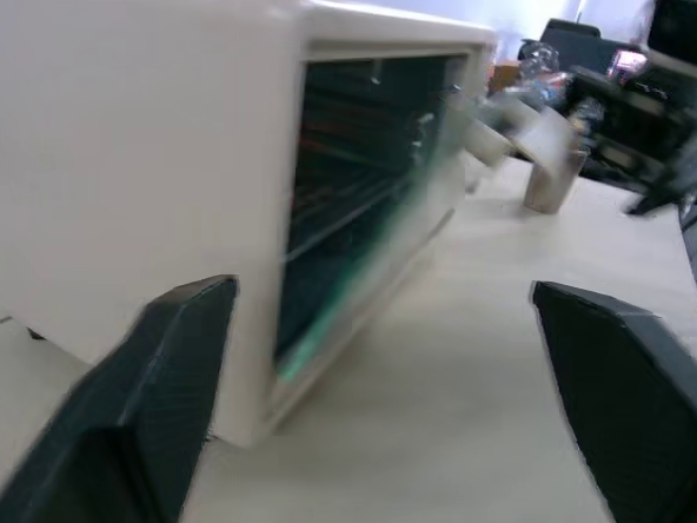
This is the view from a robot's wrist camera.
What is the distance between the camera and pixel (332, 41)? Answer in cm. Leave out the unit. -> 12.9
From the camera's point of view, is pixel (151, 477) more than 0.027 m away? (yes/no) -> yes
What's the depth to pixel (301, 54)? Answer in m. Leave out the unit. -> 0.118
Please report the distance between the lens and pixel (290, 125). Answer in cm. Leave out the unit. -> 12.2
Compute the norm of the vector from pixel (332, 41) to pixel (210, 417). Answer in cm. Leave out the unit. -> 10.2
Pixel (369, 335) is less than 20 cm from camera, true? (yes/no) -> no
